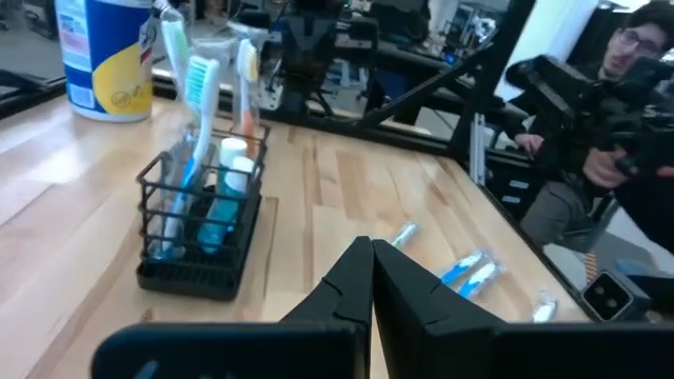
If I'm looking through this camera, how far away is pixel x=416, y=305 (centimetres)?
The camera is 6.4 cm from pixel x=416, y=305.
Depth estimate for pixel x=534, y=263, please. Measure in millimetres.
436 mm, roughly.
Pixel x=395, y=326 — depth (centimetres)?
Pixel x=395, y=326 sits about 7.6 cm away.
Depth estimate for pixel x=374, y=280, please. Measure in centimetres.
The depth is 8.6 cm.
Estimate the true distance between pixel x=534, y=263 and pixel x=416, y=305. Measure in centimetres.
About 44.5 cm, straight-line.
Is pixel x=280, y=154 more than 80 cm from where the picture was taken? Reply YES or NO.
NO.
